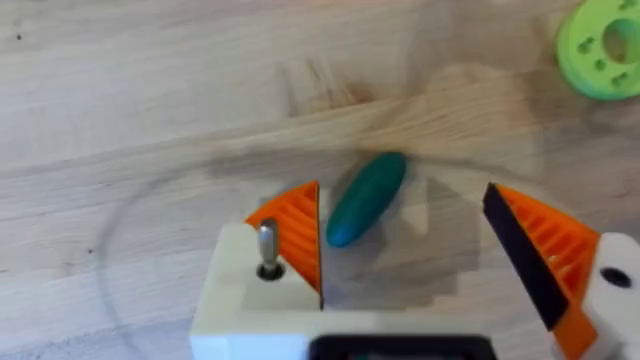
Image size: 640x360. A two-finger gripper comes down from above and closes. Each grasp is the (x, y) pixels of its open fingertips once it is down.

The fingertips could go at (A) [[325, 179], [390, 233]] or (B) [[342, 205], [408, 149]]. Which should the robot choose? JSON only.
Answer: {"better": "A", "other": "finger_hits_object"}

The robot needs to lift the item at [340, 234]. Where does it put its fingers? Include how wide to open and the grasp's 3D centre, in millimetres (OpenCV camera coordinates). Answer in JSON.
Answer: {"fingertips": [[337, 177], [390, 219]], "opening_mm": 56, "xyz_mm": [38, 12, 297]}

